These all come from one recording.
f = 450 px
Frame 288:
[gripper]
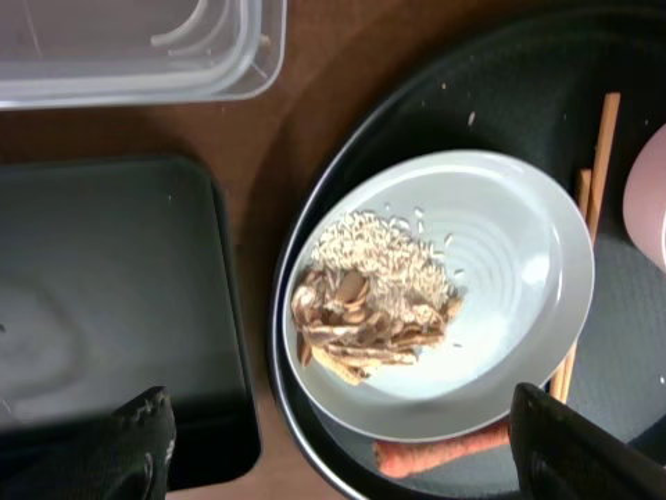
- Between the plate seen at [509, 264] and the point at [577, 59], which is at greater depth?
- the plate seen at [509, 264]
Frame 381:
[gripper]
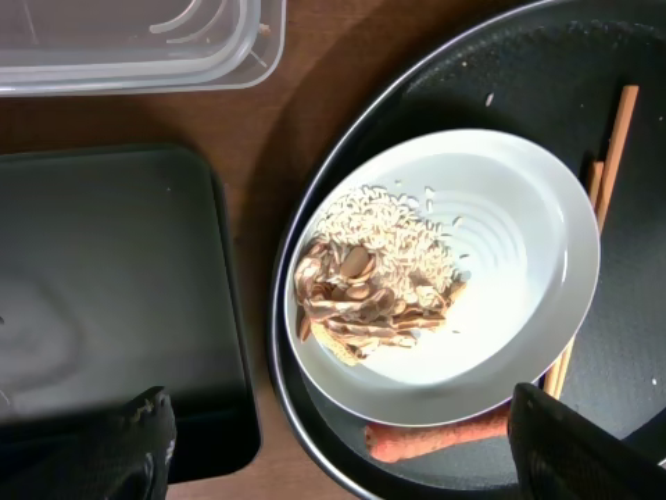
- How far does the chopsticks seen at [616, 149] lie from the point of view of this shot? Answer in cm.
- roughly 25.3 cm
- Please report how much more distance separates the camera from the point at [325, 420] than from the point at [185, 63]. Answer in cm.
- roughly 7.9 cm
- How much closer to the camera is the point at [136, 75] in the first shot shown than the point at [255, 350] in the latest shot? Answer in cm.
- 6.2 cm
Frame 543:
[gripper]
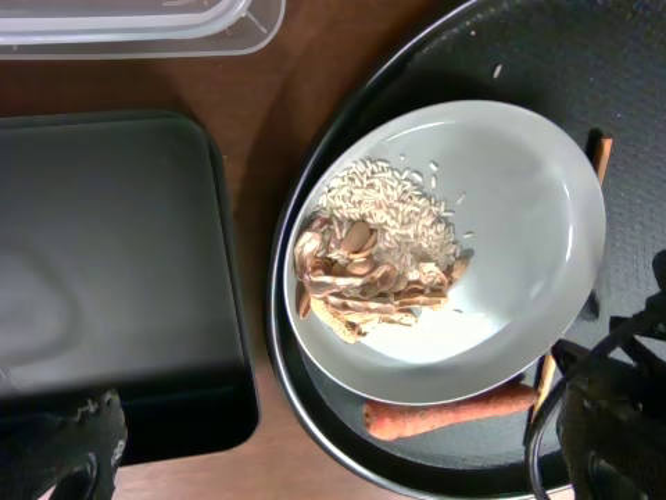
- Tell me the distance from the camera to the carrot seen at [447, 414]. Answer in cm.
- roughly 29.4 cm
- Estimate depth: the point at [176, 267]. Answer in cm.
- roughly 24.6 cm
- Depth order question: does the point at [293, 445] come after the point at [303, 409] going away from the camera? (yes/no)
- yes
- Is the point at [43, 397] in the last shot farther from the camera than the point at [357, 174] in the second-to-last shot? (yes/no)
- yes
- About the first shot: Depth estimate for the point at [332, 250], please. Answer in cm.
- roughly 24.2 cm
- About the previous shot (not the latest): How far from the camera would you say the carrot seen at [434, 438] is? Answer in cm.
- roughly 29.0 cm
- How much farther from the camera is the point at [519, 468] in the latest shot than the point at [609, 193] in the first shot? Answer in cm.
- 8.7 cm
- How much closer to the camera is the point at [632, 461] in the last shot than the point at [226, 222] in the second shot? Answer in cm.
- 16.3 cm
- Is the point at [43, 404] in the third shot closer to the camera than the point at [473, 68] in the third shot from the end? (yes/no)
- no
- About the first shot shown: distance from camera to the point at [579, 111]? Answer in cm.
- roughly 24.3 cm
